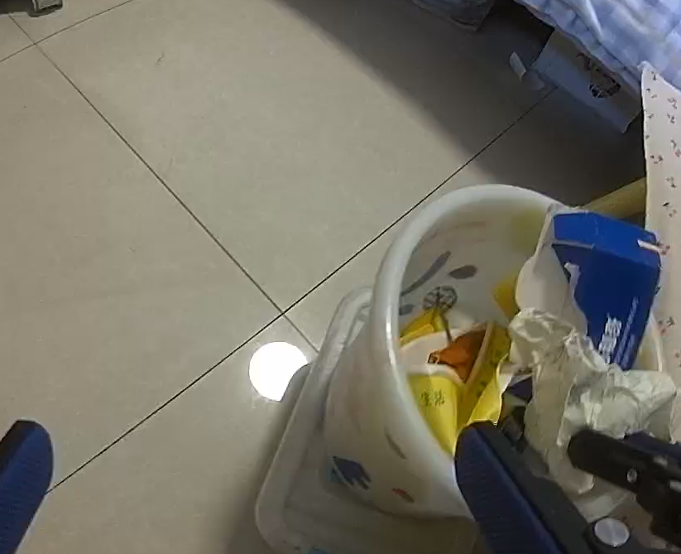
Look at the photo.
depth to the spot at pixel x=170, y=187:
57.9 centimetres
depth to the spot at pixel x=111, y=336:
48.4 centimetres
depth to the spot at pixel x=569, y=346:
21.8 centimetres
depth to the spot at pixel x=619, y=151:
87.0 centimetres
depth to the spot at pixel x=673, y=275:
29.4 centimetres
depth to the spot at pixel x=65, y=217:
52.6 centimetres
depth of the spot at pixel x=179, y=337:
50.4 centimetres
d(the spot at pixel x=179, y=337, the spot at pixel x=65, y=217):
20.2 centimetres
